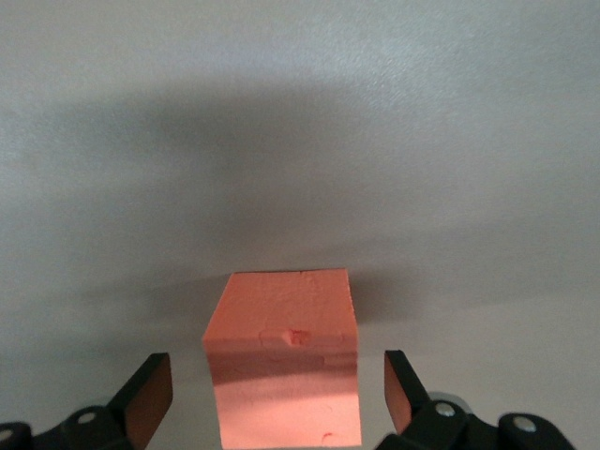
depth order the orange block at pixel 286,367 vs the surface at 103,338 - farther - The surface at 103,338
